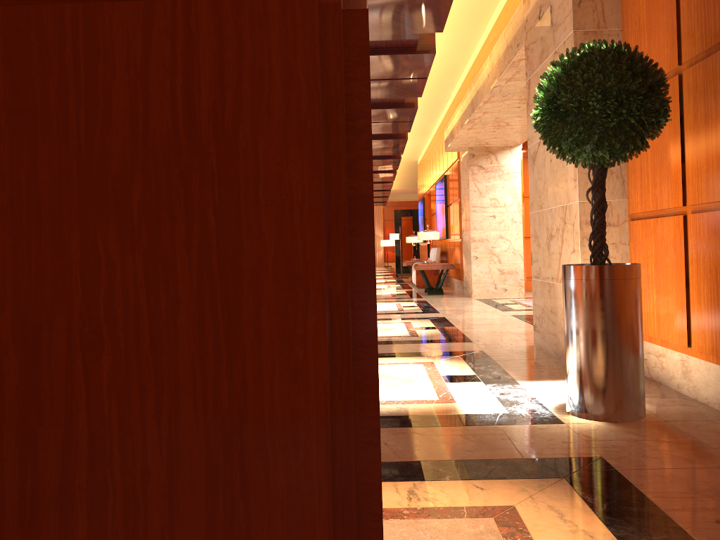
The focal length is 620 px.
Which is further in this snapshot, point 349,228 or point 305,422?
point 349,228

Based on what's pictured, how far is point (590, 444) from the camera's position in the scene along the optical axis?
278 cm

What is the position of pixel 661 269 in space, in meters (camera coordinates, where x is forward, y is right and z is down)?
(3.82, 1.85, 0.15)

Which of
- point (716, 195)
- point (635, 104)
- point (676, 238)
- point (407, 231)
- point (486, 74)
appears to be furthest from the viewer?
point (407, 231)

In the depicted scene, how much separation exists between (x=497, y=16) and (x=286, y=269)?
874 centimetres

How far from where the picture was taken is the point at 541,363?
4.75 meters

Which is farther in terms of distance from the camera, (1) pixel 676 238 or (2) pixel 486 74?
(2) pixel 486 74

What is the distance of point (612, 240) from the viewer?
14.2 ft

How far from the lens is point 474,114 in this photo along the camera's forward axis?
28.1 ft

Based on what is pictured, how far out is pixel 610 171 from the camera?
4.34m

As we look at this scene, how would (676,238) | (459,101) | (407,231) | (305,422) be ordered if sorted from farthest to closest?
(407,231), (459,101), (676,238), (305,422)

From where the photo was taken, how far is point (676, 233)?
11.8 ft

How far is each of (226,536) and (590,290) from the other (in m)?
2.89

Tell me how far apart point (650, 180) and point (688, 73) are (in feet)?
2.41

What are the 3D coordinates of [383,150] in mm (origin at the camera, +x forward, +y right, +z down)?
(14844, 561, -2246)

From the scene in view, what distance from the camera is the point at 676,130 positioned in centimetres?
358

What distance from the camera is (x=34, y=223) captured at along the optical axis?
57 cm

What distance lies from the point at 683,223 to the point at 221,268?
3.63 metres

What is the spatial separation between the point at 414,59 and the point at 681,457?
243 inches

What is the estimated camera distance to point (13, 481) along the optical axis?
57 cm

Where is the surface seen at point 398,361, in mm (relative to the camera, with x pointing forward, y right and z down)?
(4982, 306, 933)

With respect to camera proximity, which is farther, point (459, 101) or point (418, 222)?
point (418, 222)

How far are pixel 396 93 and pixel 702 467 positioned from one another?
7.77m
